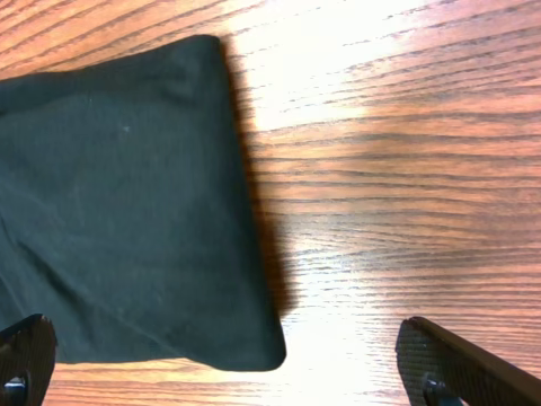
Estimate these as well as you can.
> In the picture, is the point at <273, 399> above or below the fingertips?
below
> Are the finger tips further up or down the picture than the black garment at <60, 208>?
down
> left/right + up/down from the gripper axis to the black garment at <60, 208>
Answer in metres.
left by 0.100 m, down by 0.023 m
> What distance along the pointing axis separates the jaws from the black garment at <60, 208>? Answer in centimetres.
12.5 cm
